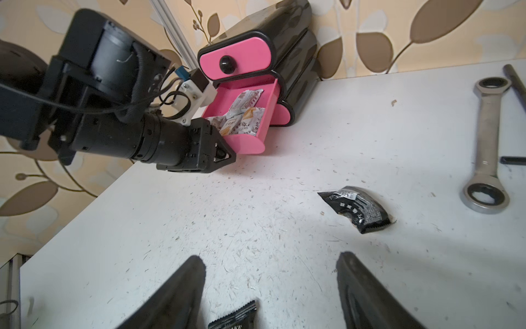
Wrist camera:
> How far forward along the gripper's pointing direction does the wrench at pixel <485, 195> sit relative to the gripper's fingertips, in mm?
Approx. 103 mm
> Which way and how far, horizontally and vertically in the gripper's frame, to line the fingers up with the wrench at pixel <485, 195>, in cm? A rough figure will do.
Right by 24 cm, then down by 3 cm
